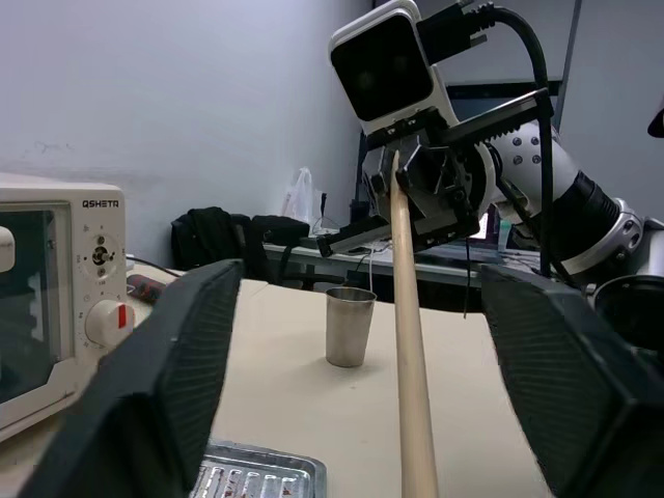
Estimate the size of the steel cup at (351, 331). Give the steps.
Real size ≈ 9.8 cm
Edge pixels: (351, 287), (351, 366)
Apparent size = 366 − 287 = 79 px
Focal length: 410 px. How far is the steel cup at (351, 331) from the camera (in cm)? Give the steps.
Depth = focal length × real size ÷ apparent size = 410 × 9.8 ÷ 79 = 50.9 cm
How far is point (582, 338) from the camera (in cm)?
6.7
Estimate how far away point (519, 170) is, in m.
0.278
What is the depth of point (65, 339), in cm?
30.9
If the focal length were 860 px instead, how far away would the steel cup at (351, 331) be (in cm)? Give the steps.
Depth = focal length × real size ÷ apparent size = 860 × 9.8 ÷ 79 = 106.7 cm
